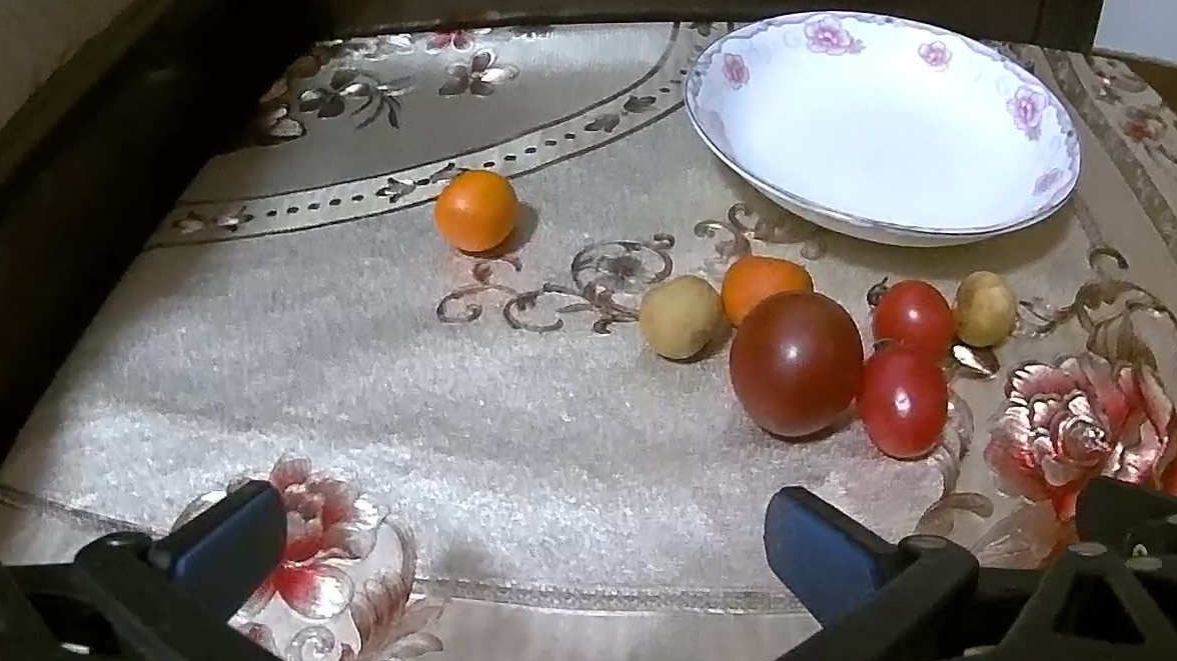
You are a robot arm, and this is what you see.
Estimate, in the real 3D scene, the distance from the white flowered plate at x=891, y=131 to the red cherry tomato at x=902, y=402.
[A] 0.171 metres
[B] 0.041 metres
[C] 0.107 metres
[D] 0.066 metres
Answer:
A
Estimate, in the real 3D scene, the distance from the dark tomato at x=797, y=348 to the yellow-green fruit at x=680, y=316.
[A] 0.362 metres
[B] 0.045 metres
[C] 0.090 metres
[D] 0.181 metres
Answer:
B
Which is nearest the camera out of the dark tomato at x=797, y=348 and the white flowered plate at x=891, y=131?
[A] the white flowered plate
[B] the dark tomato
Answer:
B
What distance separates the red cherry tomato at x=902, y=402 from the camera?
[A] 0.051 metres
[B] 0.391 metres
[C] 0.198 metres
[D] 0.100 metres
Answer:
C
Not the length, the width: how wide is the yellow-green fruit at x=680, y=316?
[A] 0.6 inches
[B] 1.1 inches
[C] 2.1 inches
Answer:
B
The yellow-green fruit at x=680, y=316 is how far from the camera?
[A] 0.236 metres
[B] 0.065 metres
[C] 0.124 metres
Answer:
A
